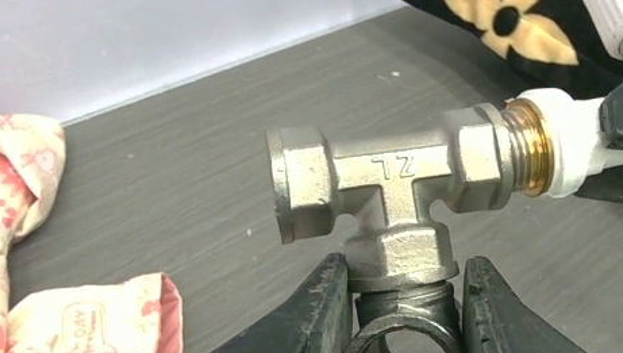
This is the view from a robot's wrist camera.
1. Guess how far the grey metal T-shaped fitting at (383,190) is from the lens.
13 cm
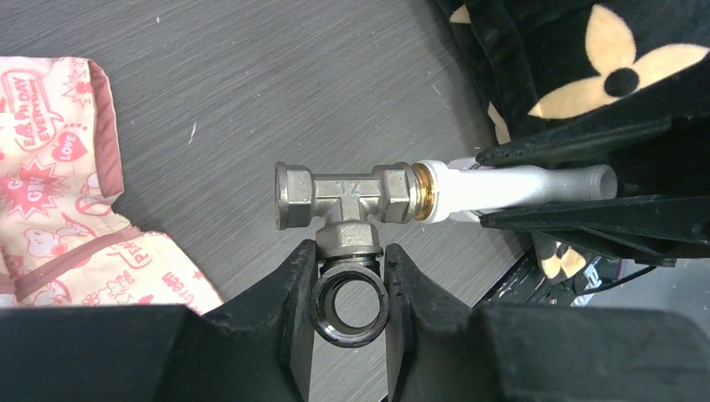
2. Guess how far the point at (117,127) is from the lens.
35 cm
